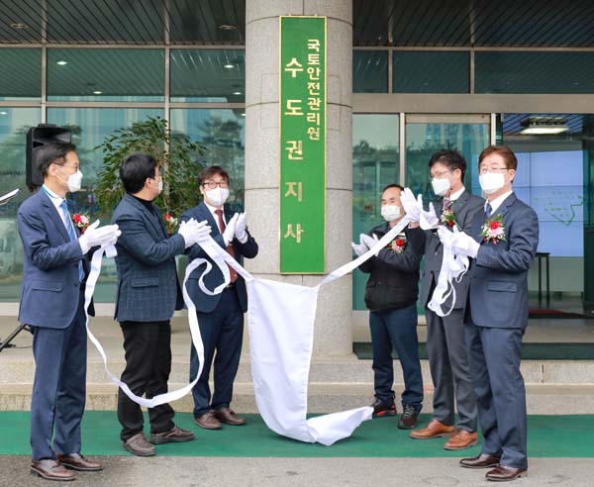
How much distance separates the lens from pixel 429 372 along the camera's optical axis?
736cm

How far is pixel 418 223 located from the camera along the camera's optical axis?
6.11m

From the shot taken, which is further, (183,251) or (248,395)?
(248,395)

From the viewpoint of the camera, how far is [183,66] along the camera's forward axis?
1177cm

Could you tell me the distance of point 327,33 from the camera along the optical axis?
7789mm

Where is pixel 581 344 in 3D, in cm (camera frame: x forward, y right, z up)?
(889, 298, -106)

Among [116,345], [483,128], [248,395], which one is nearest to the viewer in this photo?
[248,395]

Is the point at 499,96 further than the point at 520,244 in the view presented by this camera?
Yes

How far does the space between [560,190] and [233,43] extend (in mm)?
7401

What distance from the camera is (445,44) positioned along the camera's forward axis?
11.4 m

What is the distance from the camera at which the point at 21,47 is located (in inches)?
464

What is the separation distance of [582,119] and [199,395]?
340 inches

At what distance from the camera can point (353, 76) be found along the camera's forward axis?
11.4 meters

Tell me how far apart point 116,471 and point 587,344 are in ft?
18.6

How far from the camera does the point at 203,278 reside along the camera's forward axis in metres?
6.27

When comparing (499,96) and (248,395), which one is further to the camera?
(499,96)

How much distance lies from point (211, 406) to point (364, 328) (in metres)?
4.40

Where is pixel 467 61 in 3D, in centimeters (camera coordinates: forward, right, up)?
(1158, 233, 248)

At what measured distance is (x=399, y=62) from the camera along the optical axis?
11508mm

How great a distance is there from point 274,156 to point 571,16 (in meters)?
4.80

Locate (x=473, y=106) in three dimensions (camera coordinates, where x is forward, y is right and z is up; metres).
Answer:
(11.09, 2.31, 1.79)

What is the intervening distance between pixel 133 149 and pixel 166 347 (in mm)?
4343

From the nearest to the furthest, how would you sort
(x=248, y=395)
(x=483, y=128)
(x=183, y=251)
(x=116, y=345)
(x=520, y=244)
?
(x=520, y=244) → (x=183, y=251) → (x=248, y=395) → (x=116, y=345) → (x=483, y=128)
